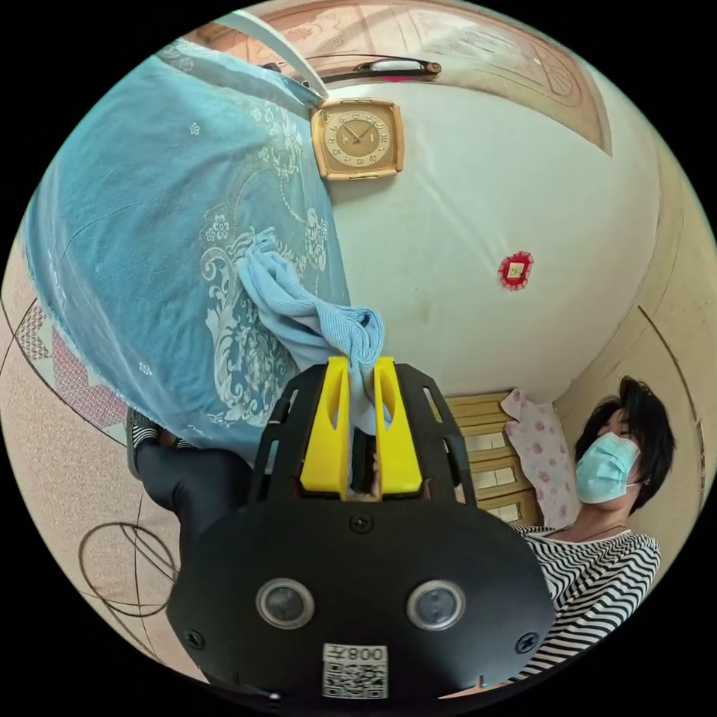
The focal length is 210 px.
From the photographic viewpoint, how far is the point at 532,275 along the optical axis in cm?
107.9

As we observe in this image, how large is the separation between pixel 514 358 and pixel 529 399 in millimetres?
1126

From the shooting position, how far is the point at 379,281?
1.260 meters

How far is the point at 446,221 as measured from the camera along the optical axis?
3.034 feet

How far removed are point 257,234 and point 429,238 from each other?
98.9cm

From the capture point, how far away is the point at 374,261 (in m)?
1.150

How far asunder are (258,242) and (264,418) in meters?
0.367

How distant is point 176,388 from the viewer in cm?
23.7

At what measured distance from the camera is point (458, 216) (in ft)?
2.938

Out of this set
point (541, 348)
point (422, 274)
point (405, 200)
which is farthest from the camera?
point (541, 348)

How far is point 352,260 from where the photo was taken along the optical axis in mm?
1152

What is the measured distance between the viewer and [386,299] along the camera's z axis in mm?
1360

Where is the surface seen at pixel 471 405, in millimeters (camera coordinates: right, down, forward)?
(1207, 434, 2097)

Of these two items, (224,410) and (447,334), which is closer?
(224,410)

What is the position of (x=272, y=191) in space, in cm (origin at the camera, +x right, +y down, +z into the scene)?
(-21.9, -43.0, 38.6)

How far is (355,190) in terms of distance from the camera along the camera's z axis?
840 mm

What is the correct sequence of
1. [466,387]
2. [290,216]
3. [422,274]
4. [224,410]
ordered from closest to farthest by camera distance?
[224,410], [290,216], [422,274], [466,387]

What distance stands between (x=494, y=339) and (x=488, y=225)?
3.157 ft

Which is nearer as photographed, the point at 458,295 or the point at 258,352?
the point at 258,352

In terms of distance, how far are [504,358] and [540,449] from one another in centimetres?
106.2

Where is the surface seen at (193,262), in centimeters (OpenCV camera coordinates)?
(-23.4, -14.3, 21.4)

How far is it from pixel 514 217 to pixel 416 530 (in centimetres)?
146.0

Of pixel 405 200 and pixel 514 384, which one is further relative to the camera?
pixel 514 384
